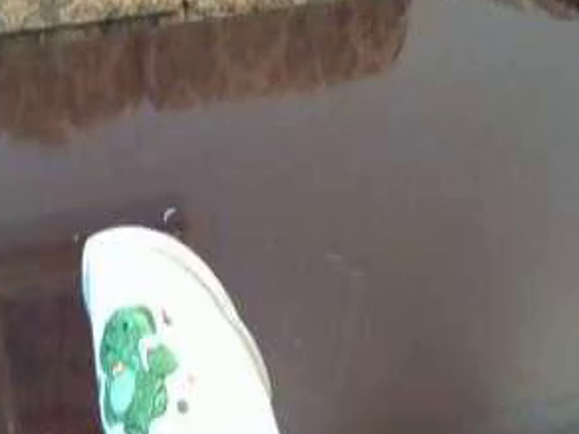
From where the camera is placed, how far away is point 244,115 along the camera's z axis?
516 mm

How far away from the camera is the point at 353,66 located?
60.6 centimetres

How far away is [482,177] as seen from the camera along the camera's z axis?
1.410ft

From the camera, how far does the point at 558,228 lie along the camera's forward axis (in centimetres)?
38.4

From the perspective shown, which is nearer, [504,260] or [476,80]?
[504,260]

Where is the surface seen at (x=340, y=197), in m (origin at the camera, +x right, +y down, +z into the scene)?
(0.029, -0.008, 0.413)

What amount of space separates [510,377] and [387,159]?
0.610ft

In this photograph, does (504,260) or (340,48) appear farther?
(340,48)

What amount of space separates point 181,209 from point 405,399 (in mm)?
183

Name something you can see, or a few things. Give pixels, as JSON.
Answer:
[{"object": "white paper cup", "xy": [187, 429]}]

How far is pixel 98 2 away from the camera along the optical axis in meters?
1.02

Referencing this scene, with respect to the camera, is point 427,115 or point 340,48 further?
point 340,48

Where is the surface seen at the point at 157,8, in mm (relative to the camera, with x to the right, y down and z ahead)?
(-212, -248, 1039)

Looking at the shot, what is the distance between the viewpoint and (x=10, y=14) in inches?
38.65

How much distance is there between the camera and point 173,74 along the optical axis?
595 mm

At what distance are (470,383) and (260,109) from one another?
286 mm

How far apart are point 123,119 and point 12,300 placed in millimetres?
212

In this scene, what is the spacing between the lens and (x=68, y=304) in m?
0.32
